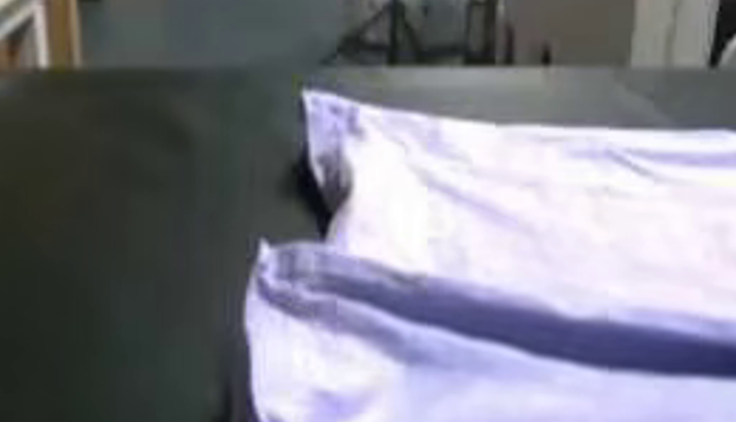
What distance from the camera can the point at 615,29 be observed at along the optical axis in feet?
4.594

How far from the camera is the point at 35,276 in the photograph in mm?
346

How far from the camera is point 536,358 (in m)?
0.294

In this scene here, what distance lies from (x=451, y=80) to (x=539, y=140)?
4.97 inches

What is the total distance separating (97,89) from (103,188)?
15.9cm

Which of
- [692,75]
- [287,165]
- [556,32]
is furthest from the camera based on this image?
[556,32]

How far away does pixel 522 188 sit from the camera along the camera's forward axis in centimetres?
42.8

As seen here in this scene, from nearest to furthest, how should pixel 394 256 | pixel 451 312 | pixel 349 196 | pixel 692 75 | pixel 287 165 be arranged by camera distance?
pixel 451 312 < pixel 394 256 < pixel 349 196 < pixel 287 165 < pixel 692 75

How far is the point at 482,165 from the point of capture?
0.452 metres

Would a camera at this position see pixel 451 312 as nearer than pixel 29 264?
Yes

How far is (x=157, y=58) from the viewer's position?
12.402 ft

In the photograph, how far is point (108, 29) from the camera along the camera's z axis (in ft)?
13.721

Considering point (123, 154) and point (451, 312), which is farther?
point (123, 154)

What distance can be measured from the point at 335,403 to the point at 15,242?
0.183 metres

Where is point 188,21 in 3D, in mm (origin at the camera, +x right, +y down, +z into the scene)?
(-857, -892, 4370)

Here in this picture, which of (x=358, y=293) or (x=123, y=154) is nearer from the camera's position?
(x=358, y=293)

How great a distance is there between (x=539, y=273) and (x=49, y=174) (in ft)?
0.783

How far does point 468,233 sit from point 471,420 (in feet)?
0.426

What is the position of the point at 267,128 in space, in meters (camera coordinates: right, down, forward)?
(-0.056, -0.044, 0.508)

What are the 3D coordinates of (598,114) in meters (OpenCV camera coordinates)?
(0.127, -0.053, 0.546)

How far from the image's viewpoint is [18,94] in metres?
0.558

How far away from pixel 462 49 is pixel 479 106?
316.1cm

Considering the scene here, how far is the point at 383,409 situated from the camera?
26.3 centimetres
